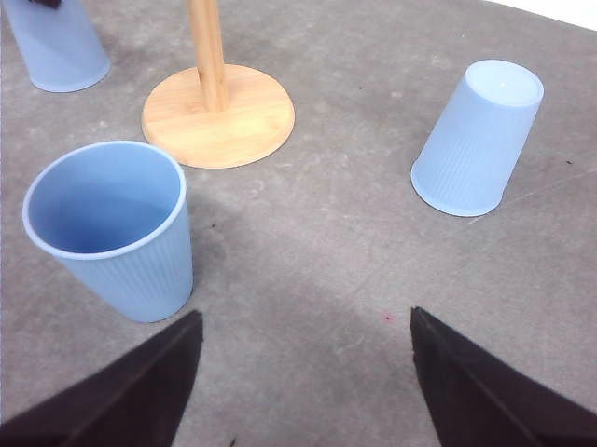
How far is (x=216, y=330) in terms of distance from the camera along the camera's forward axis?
298 millimetres

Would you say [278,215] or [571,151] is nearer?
[278,215]

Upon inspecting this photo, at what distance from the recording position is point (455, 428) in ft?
0.317

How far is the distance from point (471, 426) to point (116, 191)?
0.250 meters

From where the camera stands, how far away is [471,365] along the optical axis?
0.091m

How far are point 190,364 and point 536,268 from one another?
0.314 metres

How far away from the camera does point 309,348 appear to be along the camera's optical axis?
293mm

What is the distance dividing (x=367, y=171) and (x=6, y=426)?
355 mm

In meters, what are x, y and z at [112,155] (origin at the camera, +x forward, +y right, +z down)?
(0.254, -0.117, -0.041)

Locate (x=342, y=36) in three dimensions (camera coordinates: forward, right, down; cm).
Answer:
(53.7, 4.6, -23.6)

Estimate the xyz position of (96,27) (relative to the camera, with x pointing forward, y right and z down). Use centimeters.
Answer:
(52.6, -26.1, -24.2)

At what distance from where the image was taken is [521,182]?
399 millimetres

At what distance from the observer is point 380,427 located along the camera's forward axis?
0.265m

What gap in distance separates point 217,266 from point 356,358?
0.126 metres

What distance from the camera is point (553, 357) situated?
29.8 cm

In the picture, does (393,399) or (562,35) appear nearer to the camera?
(393,399)

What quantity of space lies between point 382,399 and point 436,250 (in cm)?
12.9

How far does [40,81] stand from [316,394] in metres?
0.419

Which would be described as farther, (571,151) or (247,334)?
(571,151)

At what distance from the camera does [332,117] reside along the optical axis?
443 mm

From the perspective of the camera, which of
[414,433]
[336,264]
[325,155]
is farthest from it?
[325,155]

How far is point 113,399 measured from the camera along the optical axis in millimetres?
77

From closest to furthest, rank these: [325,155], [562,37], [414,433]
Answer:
[414,433] → [325,155] → [562,37]
